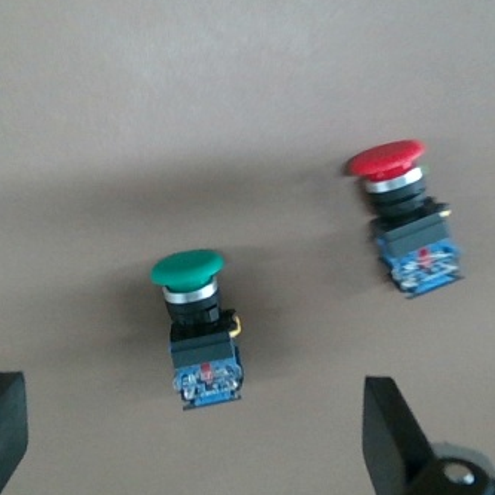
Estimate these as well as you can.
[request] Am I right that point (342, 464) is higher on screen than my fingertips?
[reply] no
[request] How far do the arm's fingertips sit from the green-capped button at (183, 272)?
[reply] 0.140 m
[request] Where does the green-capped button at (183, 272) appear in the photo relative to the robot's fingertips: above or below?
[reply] above
